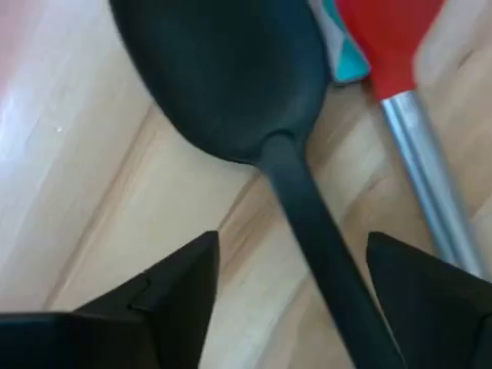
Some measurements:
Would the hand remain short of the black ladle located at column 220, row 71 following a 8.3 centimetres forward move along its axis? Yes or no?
no
